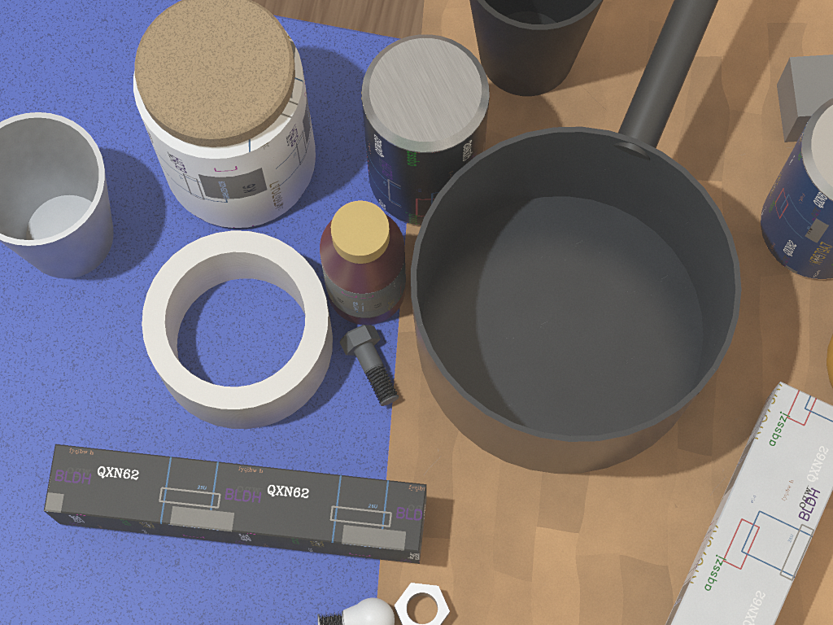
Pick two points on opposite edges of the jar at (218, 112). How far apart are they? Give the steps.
Actual span ≈ 8.5 cm
Endpoints: (145, 125), (307, 98)
Span in the image = √((307 − 145)² + (125 − 98)²) = 164 px
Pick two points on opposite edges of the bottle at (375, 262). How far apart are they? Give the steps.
Actual span ≈ 4.4 cm
Endpoints: (322, 264), (405, 261)
Span in the image = √((405 − 322)² + (264 − 261)²) = 83 px
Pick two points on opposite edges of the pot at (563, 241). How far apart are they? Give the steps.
Actual span ≈ 16.4 cm
Endpoints: (413, 254), (728, 228)
Span in the image = √((728 − 413)² + (254 − 228)²) = 316 px
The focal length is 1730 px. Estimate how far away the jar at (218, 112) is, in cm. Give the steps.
Distance from the camera = focal length × actual span / span in the image = 1730 × 8.5 / 164 = 89.7 cm
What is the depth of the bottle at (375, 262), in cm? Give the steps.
Distance from the camera = focal length × actual span / span in the image = 1730 × 4.4 / 83 = 91.7 cm
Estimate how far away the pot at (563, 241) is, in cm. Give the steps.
Distance from the camera = focal length × actual span / span in the image = 1730 × 16.4 / 316 = 89.8 cm
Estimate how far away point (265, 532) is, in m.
0.907
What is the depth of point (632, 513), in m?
0.953
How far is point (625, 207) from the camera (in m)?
0.991
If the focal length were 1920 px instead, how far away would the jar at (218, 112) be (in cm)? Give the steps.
Distance from the camera = focal length × actual span / span in the image = 1920 × 8.5 / 164 = 99.5 cm
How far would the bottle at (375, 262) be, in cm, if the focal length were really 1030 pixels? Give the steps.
Distance from the camera = focal length × actual span / span in the image = 1030 × 4.4 / 83 = 54.6 cm
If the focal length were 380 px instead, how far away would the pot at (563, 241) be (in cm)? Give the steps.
Distance from the camera = focal length × actual span / span in the image = 380 × 16.4 / 316 = 19.7 cm
